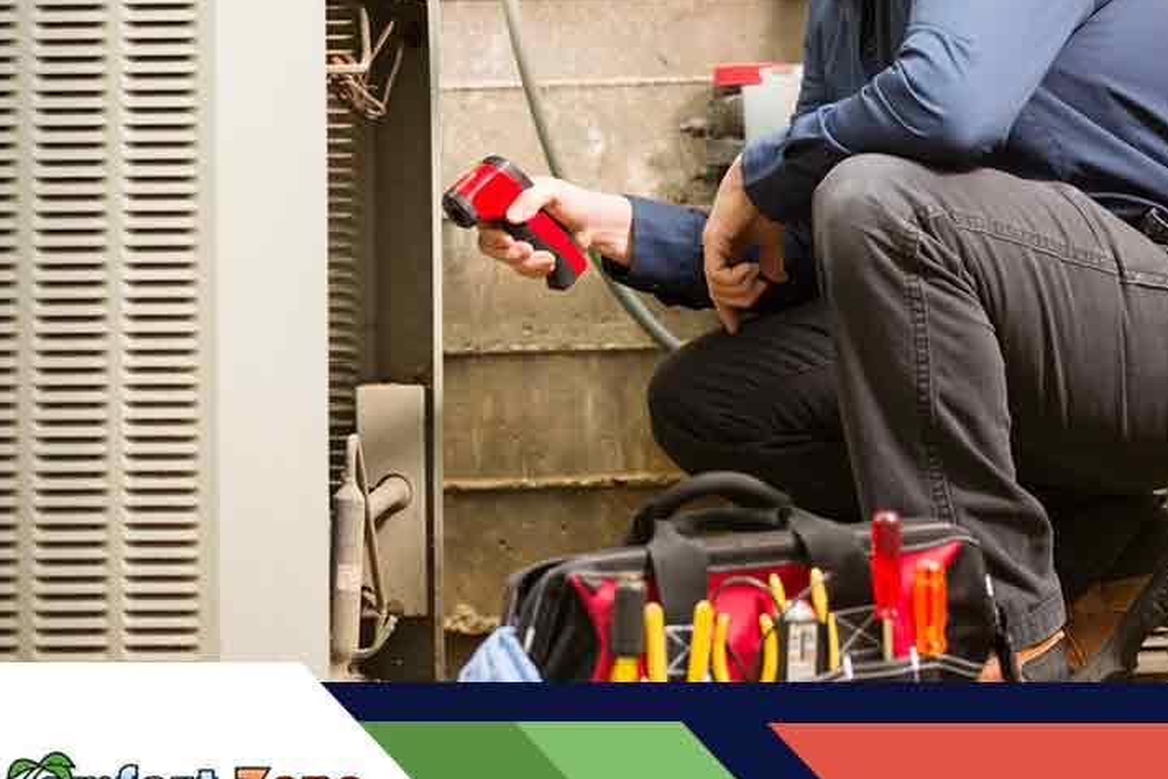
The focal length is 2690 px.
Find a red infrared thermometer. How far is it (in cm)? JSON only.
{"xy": [493, 209], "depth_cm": 240.4}
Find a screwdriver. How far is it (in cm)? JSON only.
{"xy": [886, 574], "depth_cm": 206.3}
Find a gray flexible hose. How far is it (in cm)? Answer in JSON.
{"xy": [534, 99], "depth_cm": 287.9}
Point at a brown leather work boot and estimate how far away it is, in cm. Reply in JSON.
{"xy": [1139, 597], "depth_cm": 249.1}
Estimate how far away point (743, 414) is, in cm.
257.0
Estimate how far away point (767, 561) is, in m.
2.06
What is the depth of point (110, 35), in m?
2.38
